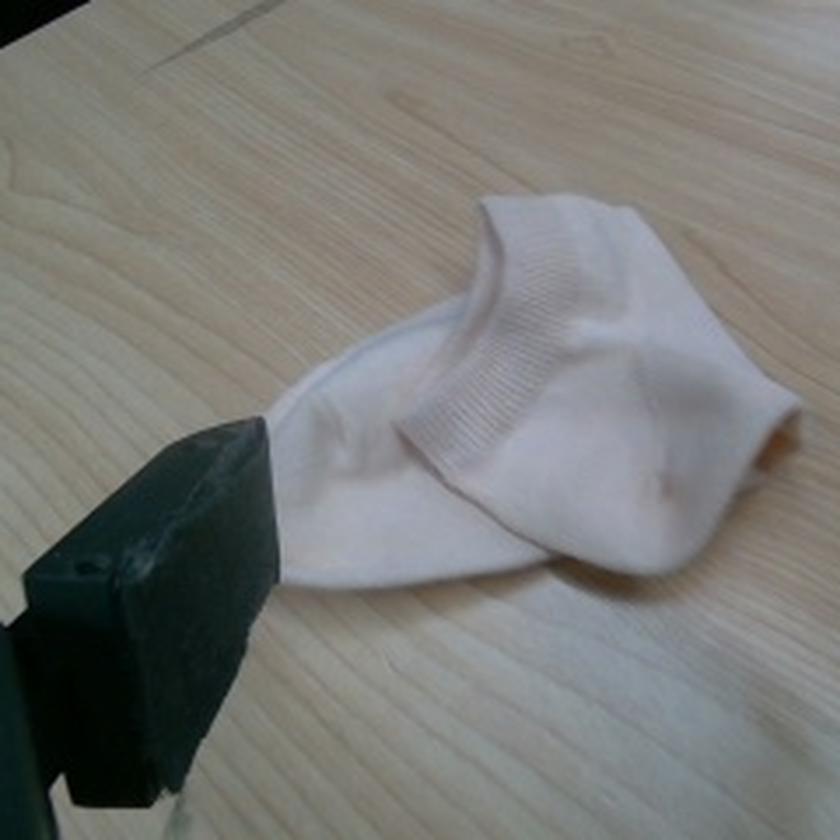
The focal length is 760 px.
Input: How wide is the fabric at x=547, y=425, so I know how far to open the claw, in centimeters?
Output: A grasp on the fabric at x=547, y=425 requires a jaw opening of about 10.4 cm.
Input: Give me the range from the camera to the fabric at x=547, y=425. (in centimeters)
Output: The camera is separated from the fabric at x=547, y=425 by 16.9 cm.
